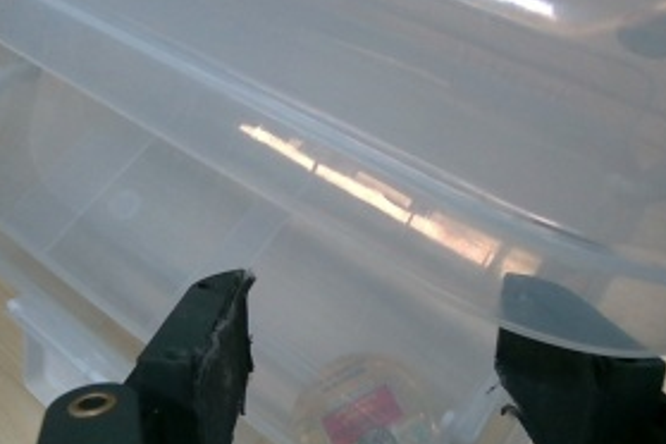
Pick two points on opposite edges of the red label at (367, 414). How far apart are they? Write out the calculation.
Physical size ≈ 3.9 cm
Edge pixels: (328, 436), (395, 400)
Size in pixels = √((395 - 328)² + (436 - 400)²) = 76 px
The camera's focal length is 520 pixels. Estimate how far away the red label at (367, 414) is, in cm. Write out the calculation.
Distance = focal length × physical size / size in pixels = 520 × 3.9 / 76 = 26.7 cm
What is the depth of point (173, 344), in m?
0.077
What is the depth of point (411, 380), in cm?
27.1
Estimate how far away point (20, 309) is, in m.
0.213
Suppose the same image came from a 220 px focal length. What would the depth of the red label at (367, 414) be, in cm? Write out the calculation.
Distance = focal length × physical size / size in pixels = 220 × 3.9 / 76 = 11.3 cm
